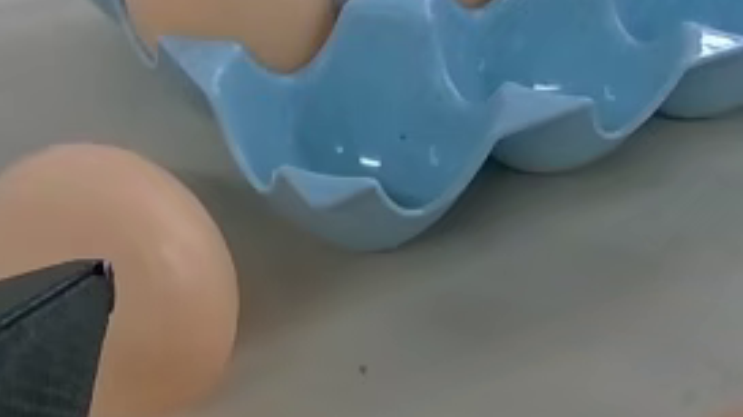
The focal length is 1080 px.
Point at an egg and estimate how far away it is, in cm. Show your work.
Pixel: (80, 203)
Edge pixels: (19, 165), (212, 391)
Size in pixels = √((212 − 19)² + (391 − 165)²) = 297 px
Actual size ≈ 4.5 cm
Depth = focal length × actual size ÷ size in pixels = 1080 × 4.5 ÷ 297 = 16.4 cm
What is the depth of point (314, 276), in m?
0.20
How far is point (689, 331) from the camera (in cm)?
19.8
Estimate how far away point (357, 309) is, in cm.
19.7
